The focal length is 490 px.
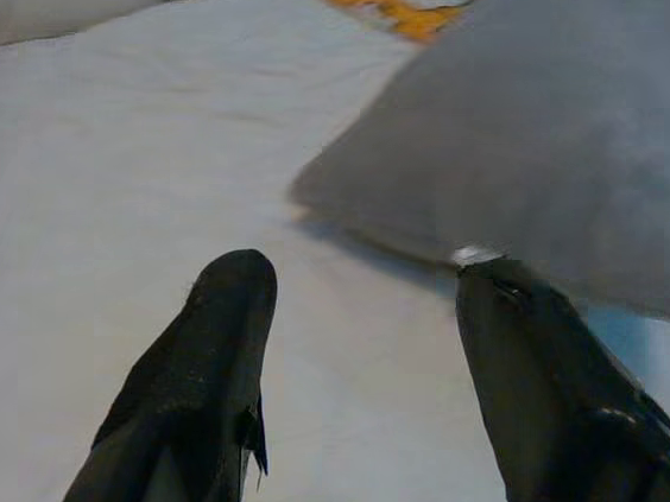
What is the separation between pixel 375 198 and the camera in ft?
1.072

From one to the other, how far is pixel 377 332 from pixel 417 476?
0.321 ft

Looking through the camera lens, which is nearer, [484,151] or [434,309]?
[484,151]

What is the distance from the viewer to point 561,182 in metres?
0.262

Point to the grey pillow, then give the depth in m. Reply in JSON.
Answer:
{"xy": [536, 147], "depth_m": 0.275}

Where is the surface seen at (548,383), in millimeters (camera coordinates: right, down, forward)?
(29, 18, 66)

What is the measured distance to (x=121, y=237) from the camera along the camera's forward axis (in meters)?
0.434

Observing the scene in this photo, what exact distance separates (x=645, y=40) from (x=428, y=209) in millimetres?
202

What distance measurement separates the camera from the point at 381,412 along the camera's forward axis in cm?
29.8

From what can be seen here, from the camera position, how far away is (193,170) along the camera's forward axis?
0.506m

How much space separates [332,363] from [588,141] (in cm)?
20.6

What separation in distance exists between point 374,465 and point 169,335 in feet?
0.771

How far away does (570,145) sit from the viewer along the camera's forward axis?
272 millimetres

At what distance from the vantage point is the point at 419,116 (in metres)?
0.315

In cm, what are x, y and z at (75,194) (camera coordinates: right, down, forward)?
(-26.7, -5.8, 49.1)

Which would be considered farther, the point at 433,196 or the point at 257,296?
the point at 433,196

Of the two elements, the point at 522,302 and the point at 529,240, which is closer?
the point at 522,302

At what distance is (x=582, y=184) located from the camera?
0.851ft
